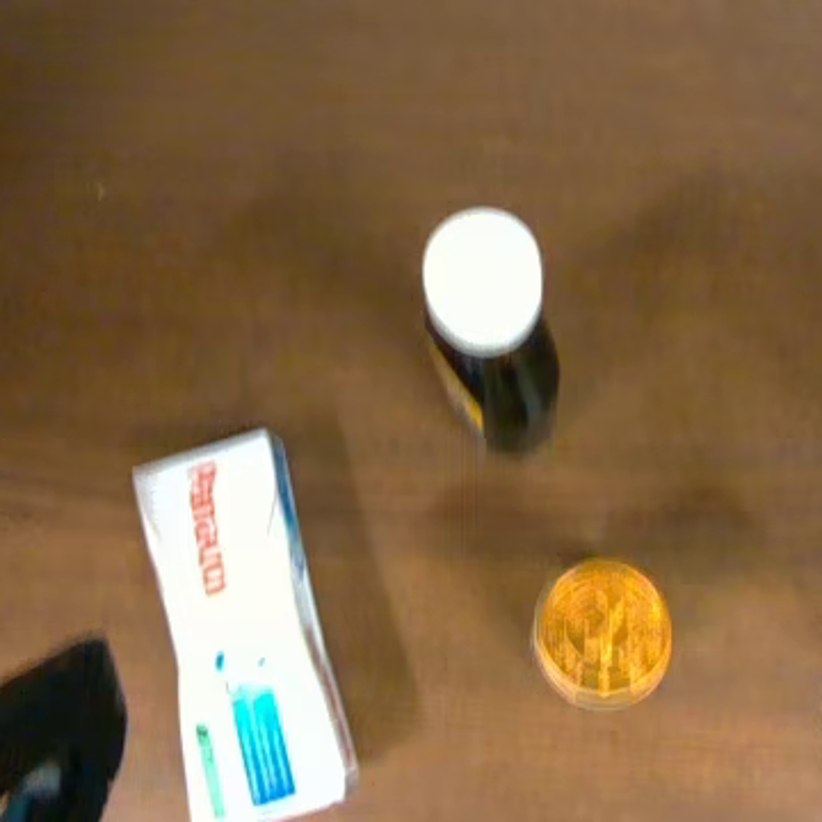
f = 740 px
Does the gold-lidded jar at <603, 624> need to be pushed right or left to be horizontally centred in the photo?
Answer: left
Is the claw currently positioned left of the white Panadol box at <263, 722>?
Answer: nope
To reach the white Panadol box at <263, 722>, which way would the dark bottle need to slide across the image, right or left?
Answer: left
